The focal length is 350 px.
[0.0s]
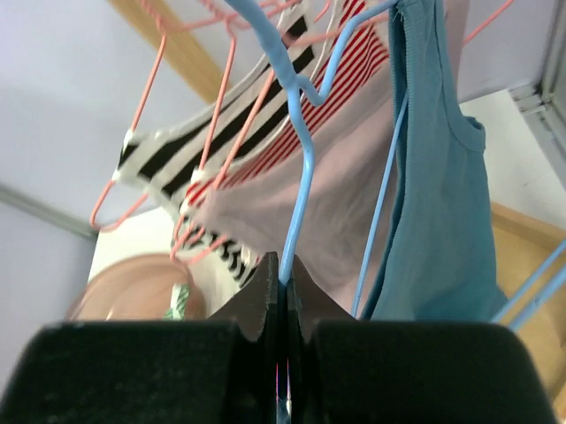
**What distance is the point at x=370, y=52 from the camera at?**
approx. 34.7 cm

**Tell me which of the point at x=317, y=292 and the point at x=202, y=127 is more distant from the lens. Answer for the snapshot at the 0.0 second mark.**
the point at x=202, y=127

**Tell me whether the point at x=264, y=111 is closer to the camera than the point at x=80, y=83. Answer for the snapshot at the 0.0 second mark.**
yep

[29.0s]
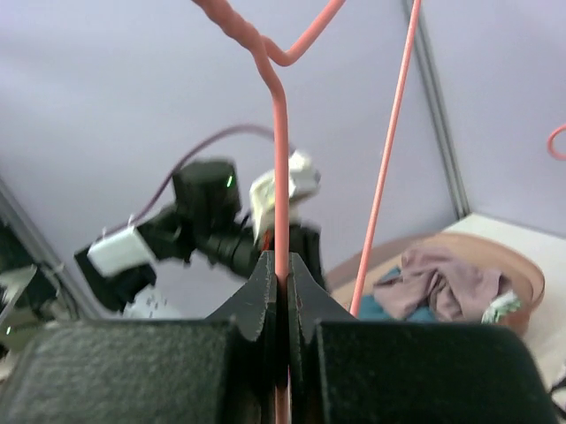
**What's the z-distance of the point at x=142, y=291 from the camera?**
approx. 58.9 cm

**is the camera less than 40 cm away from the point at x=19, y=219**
nope

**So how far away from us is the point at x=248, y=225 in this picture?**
approx. 38.4 cm

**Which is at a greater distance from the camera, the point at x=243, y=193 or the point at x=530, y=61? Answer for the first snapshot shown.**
the point at x=530, y=61

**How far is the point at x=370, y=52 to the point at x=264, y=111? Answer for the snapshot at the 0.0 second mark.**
approx. 15.6 cm

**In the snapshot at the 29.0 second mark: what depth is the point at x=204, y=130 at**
approx. 78.7 cm

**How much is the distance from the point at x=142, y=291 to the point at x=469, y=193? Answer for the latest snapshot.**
approx. 90.3 cm

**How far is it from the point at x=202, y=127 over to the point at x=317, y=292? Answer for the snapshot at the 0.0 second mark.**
approx. 34.2 cm

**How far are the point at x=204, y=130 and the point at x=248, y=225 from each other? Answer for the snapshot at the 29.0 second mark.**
approx. 47.5 cm

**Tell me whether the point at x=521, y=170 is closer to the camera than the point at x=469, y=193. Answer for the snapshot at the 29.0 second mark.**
yep

